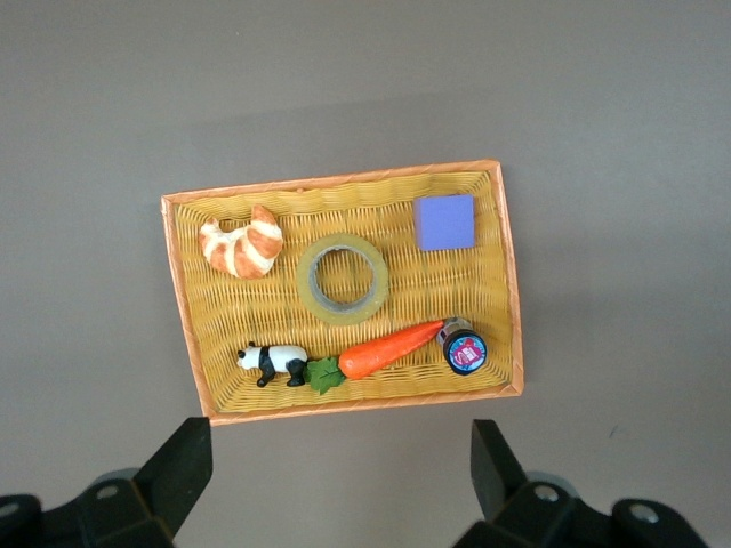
Q: Imagine wiping the image blank with a sideways stroke beginning at the left border. Does the croissant vanish ahead of the centre point?
A: Yes.
Q: To crop the purple block near (442, 217) out of this picture while leaving the croissant in, which edge, right or left, should the crop come from?
A: Right.
Q: For the purple block near (442, 217) to have a larger x coordinate than the toy panda, which way must the x-axis increase across the image: left or right?
A: Right.
